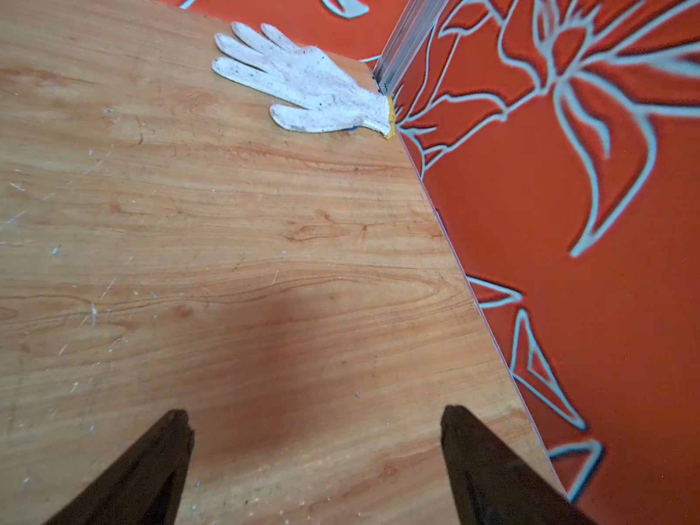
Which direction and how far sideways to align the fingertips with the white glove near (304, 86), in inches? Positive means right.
-0.7
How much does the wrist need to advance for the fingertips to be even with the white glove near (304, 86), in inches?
13.0
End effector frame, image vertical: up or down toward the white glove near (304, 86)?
up
